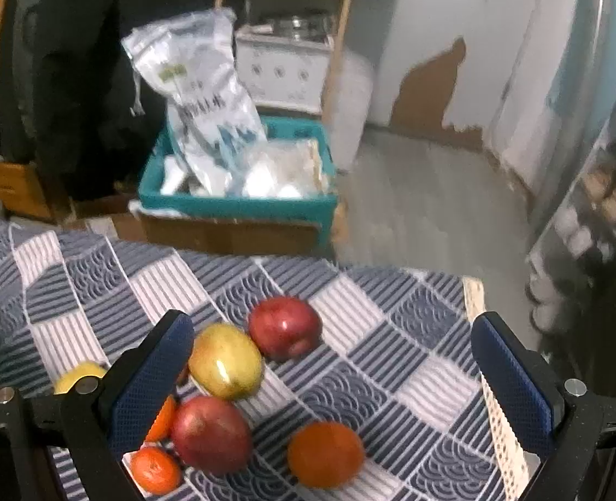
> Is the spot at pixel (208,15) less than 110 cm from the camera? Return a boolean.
true
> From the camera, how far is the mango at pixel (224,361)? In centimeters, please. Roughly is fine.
29 cm
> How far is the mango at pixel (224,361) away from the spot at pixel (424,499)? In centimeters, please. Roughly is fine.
24 cm
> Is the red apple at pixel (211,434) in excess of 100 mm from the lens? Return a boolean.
true
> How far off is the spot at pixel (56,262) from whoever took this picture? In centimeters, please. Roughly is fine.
35 cm
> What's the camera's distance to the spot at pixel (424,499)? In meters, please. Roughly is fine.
0.25 m
